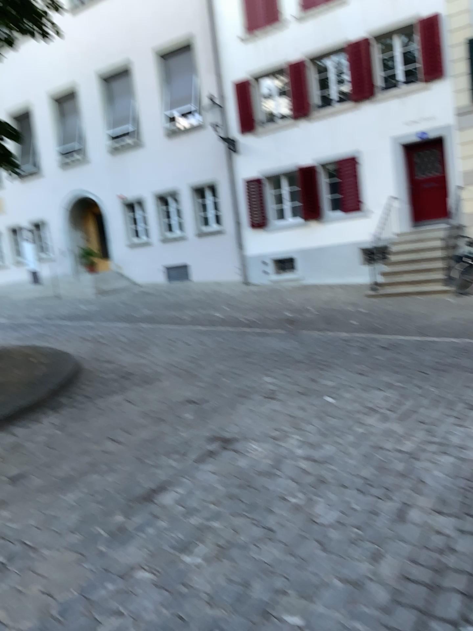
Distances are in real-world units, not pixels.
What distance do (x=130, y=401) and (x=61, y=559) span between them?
2459mm

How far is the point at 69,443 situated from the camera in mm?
3773

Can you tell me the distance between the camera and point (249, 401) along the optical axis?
459cm

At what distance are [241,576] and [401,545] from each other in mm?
709

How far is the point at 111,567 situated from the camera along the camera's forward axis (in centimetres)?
223

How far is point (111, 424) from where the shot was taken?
13.7 ft

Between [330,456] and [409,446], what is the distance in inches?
21.0

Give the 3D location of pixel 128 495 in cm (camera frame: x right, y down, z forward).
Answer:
(-59, 102, 289)

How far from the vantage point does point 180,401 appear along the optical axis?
15.4 ft

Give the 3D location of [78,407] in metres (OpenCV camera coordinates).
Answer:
(-1.39, 0.87, 4.69)

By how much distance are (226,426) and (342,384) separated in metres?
1.46

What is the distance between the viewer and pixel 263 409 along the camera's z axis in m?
4.36

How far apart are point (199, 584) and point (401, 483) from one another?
1309mm

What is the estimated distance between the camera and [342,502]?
268 centimetres

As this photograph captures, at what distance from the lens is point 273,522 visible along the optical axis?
2521 millimetres

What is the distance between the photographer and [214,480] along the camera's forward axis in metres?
3.03

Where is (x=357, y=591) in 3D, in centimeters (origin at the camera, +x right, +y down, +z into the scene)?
(46, 106, 198)
